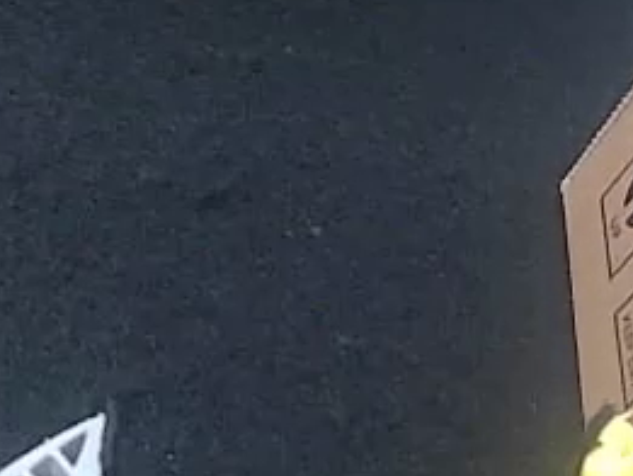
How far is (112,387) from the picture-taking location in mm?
204

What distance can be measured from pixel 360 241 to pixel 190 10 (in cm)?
7.7

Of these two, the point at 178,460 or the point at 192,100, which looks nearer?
the point at 178,460

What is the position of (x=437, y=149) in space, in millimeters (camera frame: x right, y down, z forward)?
(29, -22, 273)

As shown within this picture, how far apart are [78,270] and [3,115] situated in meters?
0.044

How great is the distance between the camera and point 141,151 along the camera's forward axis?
24.3 cm

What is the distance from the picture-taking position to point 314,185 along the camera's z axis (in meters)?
0.253

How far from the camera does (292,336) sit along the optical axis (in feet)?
0.737

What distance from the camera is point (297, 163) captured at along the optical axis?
0.839ft

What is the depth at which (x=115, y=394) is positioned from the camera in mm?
203

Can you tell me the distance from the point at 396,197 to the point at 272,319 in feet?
0.164

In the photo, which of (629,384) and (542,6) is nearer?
(629,384)

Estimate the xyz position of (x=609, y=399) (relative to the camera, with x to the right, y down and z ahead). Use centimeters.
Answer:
(5.8, 3.2, 22.2)

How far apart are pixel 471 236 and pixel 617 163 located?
35mm

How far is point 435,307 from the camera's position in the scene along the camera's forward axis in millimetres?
241

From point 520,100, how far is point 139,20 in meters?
0.101

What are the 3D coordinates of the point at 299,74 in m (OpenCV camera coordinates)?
(-0.004, -0.040, 0.275)

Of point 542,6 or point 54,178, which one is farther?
point 542,6

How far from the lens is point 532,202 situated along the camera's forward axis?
0.271 m

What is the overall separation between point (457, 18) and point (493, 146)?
0.048 m

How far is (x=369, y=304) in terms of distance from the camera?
236mm
